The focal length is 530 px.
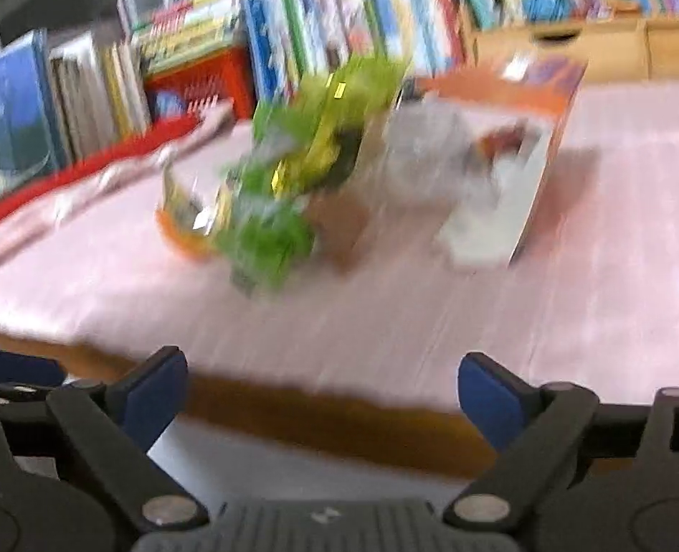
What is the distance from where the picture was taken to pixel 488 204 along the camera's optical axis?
311 mm

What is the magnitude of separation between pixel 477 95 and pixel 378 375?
0.149 meters

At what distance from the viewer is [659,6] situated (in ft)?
1.843

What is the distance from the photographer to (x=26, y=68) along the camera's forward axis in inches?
25.84

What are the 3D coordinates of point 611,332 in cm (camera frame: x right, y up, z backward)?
(11.7, -2.6, -21.0)

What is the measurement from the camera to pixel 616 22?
0.594m

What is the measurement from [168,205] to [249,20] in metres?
0.577

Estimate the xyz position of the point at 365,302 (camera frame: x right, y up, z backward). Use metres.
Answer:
(0.014, -0.014, -0.284)

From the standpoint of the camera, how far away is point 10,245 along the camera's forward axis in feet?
1.712

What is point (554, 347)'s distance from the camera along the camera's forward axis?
21.2 cm

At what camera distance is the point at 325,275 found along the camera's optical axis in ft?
1.062

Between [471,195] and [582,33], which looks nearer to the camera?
[471,195]

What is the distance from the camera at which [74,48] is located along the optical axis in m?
0.779

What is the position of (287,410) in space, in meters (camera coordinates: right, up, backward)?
(-0.024, -0.063, -0.246)

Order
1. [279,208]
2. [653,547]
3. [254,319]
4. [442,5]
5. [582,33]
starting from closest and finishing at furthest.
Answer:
[653,547] < [254,319] < [279,208] < [582,33] < [442,5]

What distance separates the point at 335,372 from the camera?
0.782 feet

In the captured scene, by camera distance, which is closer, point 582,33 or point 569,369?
point 569,369

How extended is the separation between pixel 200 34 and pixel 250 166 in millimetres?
569

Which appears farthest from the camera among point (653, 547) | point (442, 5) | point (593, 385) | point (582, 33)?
point (442, 5)

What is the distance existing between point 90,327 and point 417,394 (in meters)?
0.230

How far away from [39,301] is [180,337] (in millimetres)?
182

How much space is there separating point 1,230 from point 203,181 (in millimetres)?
257

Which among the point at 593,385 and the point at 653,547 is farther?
the point at 593,385
